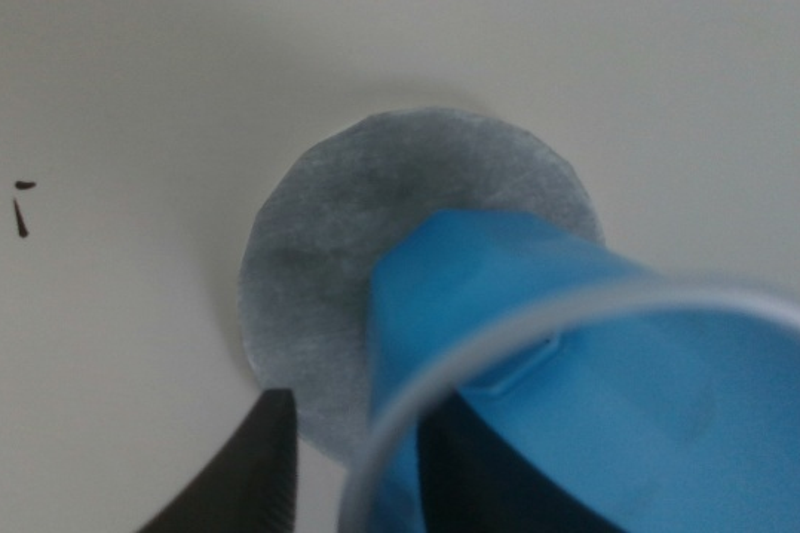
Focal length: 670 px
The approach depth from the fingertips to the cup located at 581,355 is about 4.1cm.
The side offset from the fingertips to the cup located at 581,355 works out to 5.2cm to the right.
